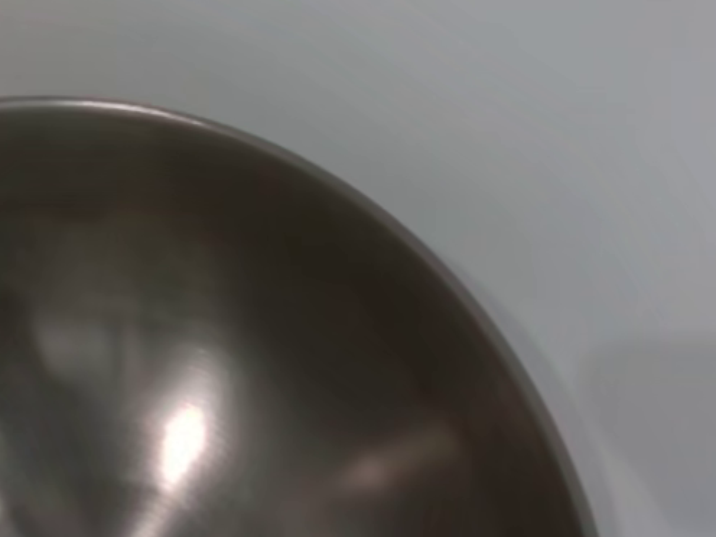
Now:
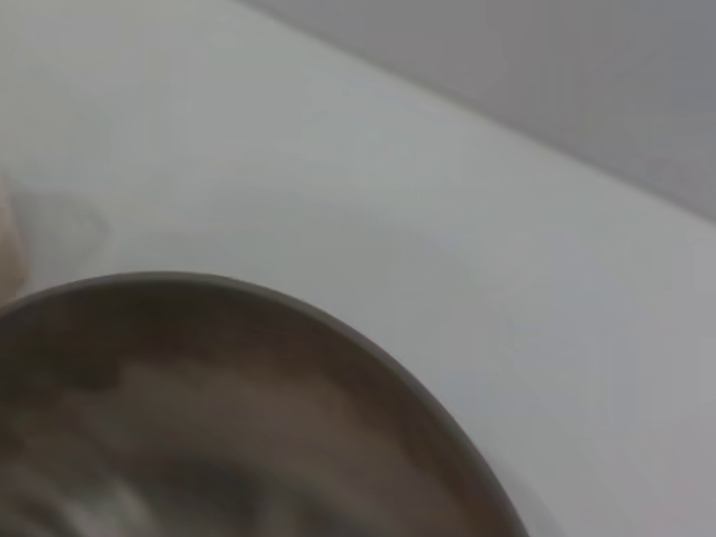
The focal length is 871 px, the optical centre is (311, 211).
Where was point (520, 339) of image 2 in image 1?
[500, 21]
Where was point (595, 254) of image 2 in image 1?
out of view
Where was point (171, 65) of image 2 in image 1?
out of view
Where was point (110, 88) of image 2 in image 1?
out of view
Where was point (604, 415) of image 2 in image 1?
[587, 97]
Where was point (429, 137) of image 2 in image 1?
out of view
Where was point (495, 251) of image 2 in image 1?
out of view
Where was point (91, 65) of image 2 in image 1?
out of view
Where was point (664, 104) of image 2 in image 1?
out of view
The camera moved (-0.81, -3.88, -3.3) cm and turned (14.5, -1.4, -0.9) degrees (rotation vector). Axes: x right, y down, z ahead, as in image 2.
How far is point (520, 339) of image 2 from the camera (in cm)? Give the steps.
Same point in image 1: (500, 21)
Lens distortion: small
With the camera's turn undone = (500, 21) rotated by (-14.5, 1.4, 0.9) degrees = (519, 247)
Parallax in y = 247 − 339 = -92 px
Pixels from centre = 247 − 211 = 36 px
Depth = (focal length × move down − pixels from centre × move ahead) / parallax = (871 × (-3.88) − 36 × (-3.3)) / (-92) = (-3379.48 − (-118.8)) / (-92) = -3260.68 / (-92) = 35.4 cm
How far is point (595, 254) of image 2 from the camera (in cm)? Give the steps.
Same point in image 1: out of view, so can't triangulate
Estimated depth ≈ 39.3 cm
